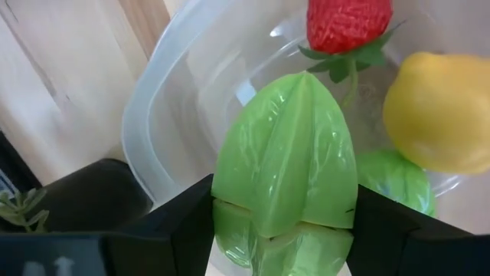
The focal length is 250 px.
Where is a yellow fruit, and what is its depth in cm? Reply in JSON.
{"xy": [436, 110], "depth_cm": 8.3}
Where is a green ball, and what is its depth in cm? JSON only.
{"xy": [388, 175], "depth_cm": 10.4}
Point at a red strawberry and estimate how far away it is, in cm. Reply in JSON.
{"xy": [347, 22], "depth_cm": 8.6}
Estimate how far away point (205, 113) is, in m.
0.165
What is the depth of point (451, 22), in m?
0.106
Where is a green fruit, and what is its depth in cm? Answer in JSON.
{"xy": [285, 190], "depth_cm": 7.5}
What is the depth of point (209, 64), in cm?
14.8
